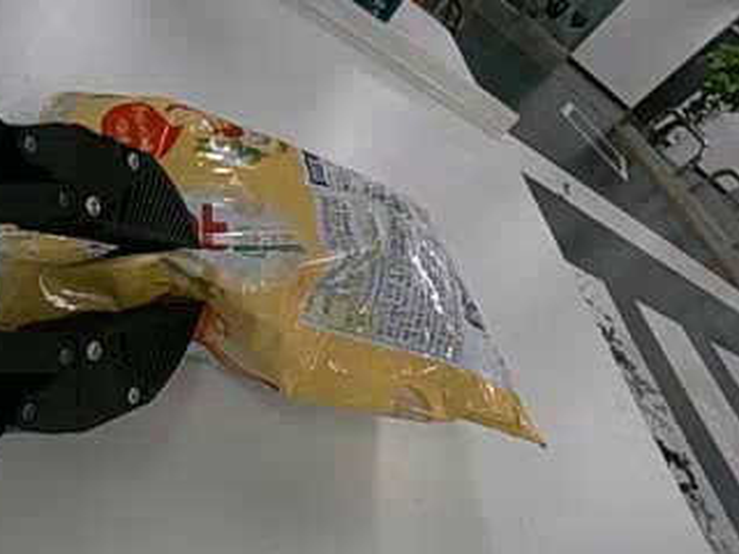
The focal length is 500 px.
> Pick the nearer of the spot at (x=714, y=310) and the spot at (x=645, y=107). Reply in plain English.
The spot at (x=714, y=310) is the nearer one.
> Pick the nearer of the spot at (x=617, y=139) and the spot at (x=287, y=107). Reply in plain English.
The spot at (x=287, y=107) is the nearer one.
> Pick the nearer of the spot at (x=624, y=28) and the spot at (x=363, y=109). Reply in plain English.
The spot at (x=363, y=109) is the nearer one.
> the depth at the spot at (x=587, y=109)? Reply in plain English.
720 cm or so.
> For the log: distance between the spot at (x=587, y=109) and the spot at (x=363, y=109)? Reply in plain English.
My estimate is 768 cm.
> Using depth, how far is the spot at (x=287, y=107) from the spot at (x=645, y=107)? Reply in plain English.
That's roughly 1151 cm.
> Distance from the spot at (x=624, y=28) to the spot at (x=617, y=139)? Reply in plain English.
approx 323 cm
